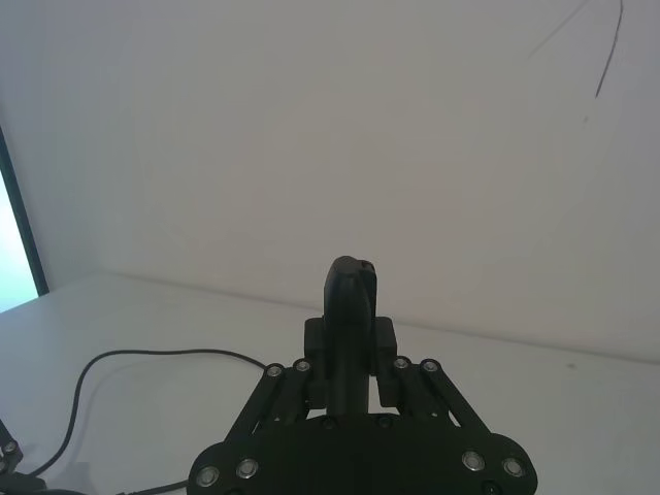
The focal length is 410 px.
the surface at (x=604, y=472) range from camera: 349 mm.
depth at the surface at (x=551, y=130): 428 mm.
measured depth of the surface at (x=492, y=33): 418 mm.
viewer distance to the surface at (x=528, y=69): 413 mm.
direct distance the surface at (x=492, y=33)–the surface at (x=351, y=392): 418 mm.
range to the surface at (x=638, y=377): 446 mm.
